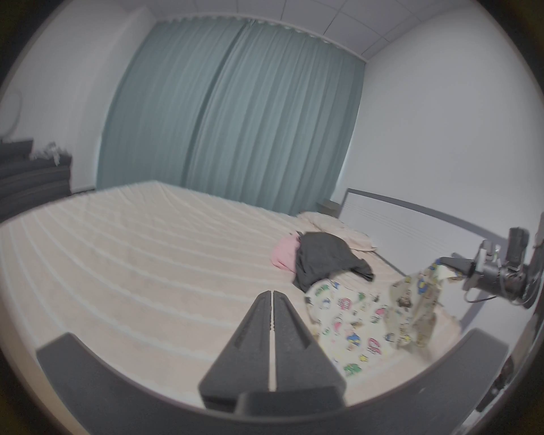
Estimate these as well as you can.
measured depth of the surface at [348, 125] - 155.2 centimeters
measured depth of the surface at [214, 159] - 146.8 centimeters
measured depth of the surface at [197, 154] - 142.1 centimeters
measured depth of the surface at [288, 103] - 139.5 centimeters
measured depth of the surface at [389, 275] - 69.0 centimeters
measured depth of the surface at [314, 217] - 131.2 centimeters
